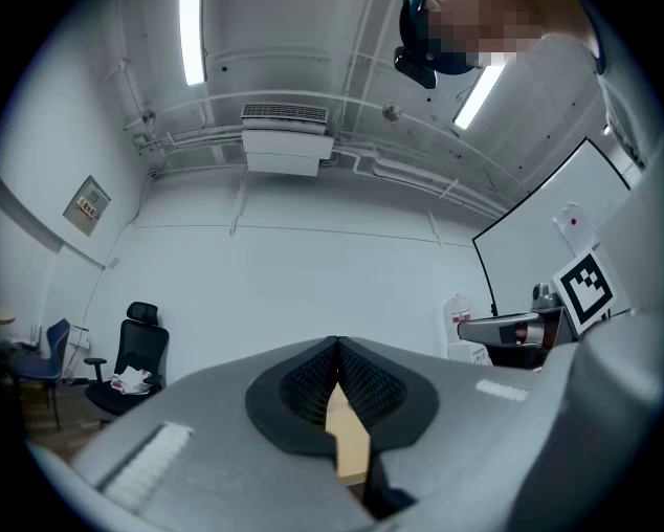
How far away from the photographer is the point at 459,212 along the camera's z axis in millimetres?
2381

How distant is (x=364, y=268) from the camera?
1527 mm

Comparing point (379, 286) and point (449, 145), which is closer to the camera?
point (379, 286)

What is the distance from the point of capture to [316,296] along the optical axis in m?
1.33

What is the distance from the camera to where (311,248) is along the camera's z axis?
150.5cm

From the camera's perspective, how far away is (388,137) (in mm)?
1843

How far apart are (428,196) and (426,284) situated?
169.0 centimetres

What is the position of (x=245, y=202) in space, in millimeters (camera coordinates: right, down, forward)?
(-985, -720, 1595)

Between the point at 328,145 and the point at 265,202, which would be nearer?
the point at 328,145

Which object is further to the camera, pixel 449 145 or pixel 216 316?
pixel 449 145

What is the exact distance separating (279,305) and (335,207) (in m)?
1.23

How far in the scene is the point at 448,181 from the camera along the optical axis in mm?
1605

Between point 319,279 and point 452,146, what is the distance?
119.62 inches

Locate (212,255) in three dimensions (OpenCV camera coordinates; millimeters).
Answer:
(-1133, -101, 1284)

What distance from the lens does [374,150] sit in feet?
4.84

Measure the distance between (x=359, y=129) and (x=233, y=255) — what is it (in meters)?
2.19

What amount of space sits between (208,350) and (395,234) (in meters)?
2.19

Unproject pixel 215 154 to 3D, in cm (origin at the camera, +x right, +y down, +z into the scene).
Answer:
(-149.2, -141.7, 148.0)

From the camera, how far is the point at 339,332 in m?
1.25

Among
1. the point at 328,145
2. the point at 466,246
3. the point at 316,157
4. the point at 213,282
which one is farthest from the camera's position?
the point at 466,246

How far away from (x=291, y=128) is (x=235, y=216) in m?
1.06

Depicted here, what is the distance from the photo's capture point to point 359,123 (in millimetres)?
1592

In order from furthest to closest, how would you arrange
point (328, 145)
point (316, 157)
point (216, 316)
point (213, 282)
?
1. point (316, 157)
2. point (328, 145)
3. point (213, 282)
4. point (216, 316)
